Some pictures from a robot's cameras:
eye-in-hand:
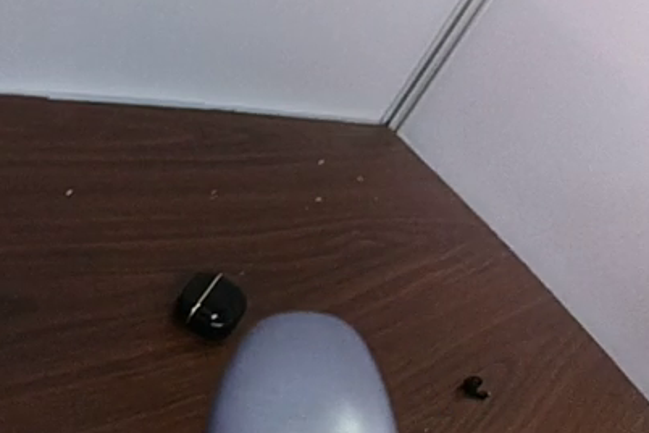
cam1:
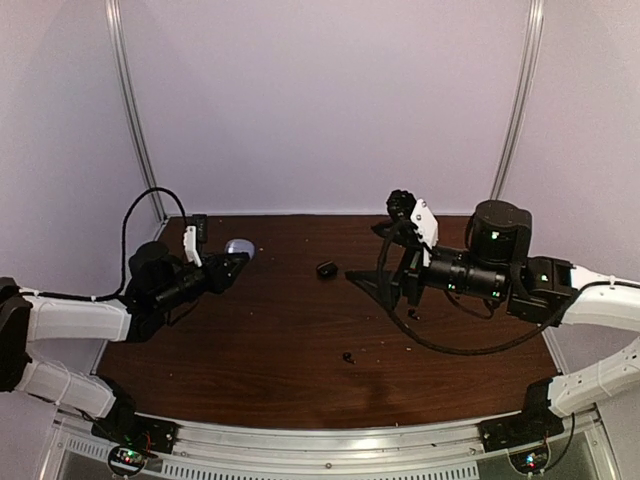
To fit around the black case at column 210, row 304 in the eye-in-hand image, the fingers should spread 1.7 in.
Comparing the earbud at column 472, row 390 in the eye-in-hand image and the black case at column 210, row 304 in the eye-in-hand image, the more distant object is the earbud.
